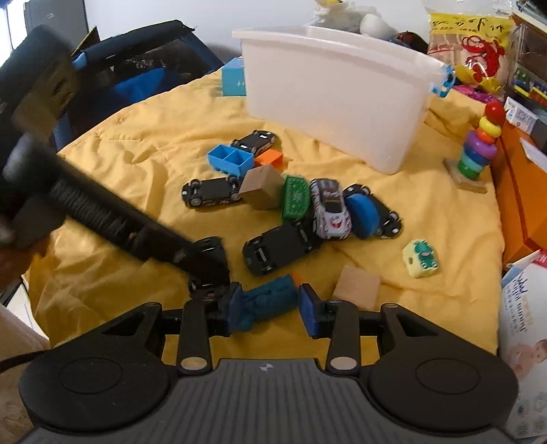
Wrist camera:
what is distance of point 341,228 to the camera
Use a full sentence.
Point 341,228 appears at a camera distance of 7.5 in.
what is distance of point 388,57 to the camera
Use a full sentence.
Point 388,57 appears at a camera distance of 7.0 in.
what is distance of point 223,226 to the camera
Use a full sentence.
Point 223,226 appears at a camera distance of 9.0 in.
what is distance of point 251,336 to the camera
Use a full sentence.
Point 251,336 appears at a camera distance of 6.4 in.
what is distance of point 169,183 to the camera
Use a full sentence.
Point 169,183 appears at a camera distance of 10.5 in.
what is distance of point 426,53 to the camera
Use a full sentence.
Point 426,53 appears at a camera distance of 17.7 in.
